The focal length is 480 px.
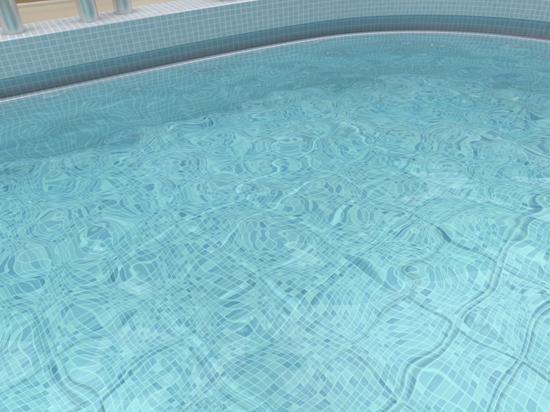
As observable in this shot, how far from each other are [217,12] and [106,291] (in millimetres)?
2317

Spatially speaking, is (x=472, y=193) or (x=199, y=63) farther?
(x=199, y=63)

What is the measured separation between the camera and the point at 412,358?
3.85 feet

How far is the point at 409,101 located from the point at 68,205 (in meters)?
1.74

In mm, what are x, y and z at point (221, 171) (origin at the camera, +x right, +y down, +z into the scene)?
(-225, -142, 1986)

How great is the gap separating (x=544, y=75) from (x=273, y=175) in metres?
1.83

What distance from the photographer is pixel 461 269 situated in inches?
56.3

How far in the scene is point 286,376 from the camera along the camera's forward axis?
45.3 inches

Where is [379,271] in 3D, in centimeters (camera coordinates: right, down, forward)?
(32, 20, 144)

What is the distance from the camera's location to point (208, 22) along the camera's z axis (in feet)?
10.4

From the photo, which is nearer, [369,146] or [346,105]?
[369,146]

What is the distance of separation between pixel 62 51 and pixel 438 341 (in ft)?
8.65

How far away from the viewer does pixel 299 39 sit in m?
3.55

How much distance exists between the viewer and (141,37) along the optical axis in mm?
3000

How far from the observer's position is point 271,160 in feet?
6.71

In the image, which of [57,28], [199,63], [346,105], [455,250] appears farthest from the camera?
[199,63]

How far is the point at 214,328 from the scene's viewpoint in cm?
129

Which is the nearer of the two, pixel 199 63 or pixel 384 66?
pixel 384 66

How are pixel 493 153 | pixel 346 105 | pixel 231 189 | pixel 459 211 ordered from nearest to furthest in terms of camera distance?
pixel 459 211 < pixel 231 189 < pixel 493 153 < pixel 346 105

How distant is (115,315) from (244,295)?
0.37 metres

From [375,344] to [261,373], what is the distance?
0.98ft

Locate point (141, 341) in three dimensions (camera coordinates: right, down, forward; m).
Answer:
(-0.35, 0.36, 1.26)

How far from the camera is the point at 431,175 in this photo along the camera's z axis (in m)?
1.88
